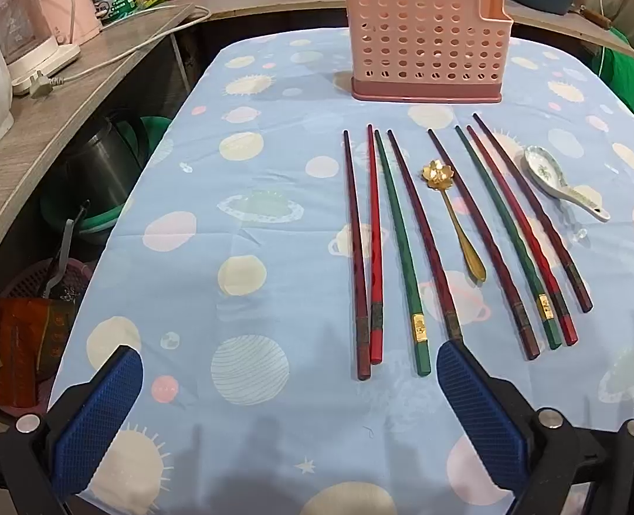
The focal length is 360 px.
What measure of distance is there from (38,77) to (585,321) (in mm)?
653

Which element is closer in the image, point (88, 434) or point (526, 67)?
point (88, 434)

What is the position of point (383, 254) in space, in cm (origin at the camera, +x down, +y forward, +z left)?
(-0.2, 25.5, -4.8)

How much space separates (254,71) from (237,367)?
0.408 metres

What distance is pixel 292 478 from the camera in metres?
0.170

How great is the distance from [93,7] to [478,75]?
72.5 centimetres

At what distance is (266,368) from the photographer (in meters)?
0.211

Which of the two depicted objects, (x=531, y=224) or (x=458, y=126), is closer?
(x=531, y=224)

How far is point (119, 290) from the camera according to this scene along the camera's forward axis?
25.0 centimetres

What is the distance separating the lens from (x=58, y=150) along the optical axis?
0.290 meters

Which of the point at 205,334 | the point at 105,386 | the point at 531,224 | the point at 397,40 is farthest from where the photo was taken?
the point at 397,40

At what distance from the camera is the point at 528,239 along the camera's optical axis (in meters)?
0.248

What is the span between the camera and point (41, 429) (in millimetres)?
58

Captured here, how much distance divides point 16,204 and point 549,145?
53.0 cm

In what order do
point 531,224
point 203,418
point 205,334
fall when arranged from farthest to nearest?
point 531,224 > point 205,334 > point 203,418

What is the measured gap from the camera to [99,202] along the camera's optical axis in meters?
0.544

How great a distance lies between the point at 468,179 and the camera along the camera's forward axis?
0.958ft

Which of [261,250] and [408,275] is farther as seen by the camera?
[261,250]

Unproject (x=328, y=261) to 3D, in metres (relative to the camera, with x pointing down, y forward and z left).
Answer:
(0.003, 0.254, -0.008)

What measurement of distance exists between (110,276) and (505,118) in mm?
422

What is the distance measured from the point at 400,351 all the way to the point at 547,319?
0.348 ft

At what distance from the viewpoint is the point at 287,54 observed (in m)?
0.480

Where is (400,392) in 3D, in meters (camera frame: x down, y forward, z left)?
(0.078, 0.196, -0.050)
